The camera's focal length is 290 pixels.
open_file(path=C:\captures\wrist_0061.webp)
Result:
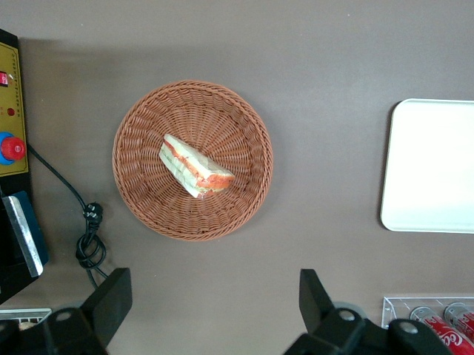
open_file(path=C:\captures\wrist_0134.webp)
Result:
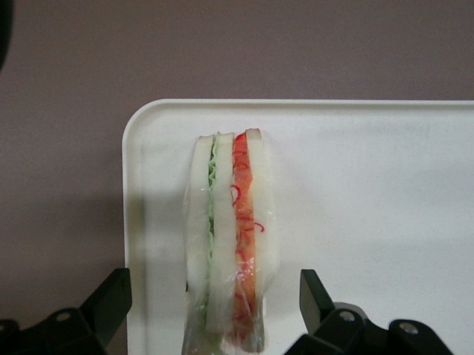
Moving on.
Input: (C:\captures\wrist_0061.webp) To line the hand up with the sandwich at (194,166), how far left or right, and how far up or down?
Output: Left: 5.9 centimeters and up: 2.6 centimeters.
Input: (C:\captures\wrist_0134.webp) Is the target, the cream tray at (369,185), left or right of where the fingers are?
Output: Right.
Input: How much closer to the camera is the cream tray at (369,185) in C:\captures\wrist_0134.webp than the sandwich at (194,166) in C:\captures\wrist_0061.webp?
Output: 24.2 centimeters.
